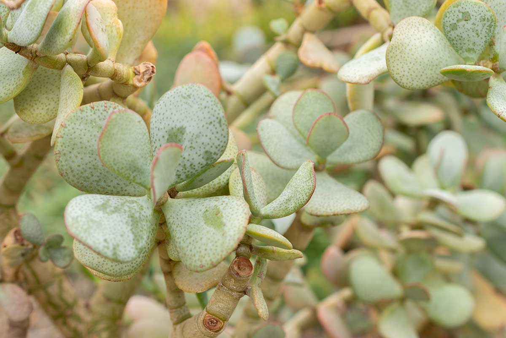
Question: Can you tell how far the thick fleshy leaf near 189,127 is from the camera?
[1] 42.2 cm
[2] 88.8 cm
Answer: 1

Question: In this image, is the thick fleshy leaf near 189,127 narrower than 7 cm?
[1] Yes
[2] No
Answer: 1

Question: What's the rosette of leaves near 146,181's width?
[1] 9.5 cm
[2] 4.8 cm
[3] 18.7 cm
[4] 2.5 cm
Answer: 1

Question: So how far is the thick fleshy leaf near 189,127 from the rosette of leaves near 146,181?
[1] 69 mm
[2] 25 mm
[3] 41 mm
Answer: 3

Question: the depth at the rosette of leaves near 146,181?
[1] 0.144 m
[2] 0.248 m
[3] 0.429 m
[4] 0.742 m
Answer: 3

